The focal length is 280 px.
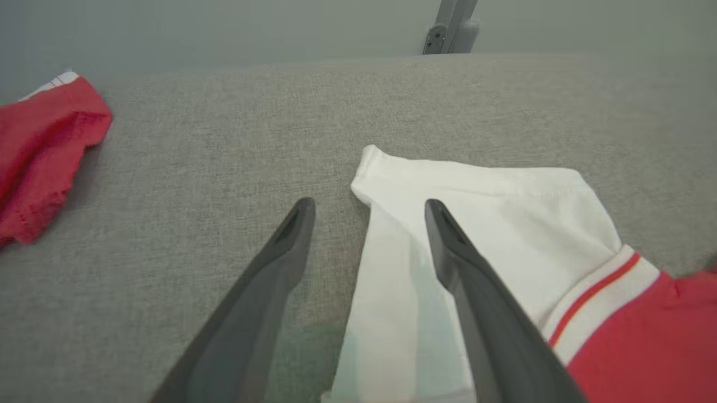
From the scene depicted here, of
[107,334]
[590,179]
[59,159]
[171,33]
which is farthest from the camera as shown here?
[171,33]

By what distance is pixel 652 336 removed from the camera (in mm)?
109

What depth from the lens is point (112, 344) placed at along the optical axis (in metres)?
0.104

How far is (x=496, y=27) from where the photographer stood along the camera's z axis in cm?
51.3

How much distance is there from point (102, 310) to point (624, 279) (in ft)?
0.755

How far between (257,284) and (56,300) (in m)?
0.113

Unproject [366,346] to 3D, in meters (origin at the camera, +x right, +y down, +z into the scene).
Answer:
(0.003, 0.062, 0.108)

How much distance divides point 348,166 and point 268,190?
0.148 feet

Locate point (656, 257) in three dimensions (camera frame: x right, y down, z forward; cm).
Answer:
(16.0, 3.5, 13.7)

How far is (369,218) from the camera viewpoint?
135 millimetres

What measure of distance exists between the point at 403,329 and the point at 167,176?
142 mm

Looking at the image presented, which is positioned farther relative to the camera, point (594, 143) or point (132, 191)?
point (594, 143)

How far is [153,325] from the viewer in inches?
4.26

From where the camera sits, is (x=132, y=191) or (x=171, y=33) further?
(x=171, y=33)

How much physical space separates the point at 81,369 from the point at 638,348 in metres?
0.226

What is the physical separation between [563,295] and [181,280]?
16.8 cm

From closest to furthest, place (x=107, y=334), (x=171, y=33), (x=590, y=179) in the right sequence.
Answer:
1. (x=107, y=334)
2. (x=590, y=179)
3. (x=171, y=33)

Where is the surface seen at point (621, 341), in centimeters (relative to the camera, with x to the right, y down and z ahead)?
(11.0, 6.2, 10.7)

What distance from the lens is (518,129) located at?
0.591 feet

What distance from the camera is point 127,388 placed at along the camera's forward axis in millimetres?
97

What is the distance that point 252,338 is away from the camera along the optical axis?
62 millimetres

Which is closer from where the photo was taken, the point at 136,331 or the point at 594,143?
the point at 136,331

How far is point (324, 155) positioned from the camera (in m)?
0.158
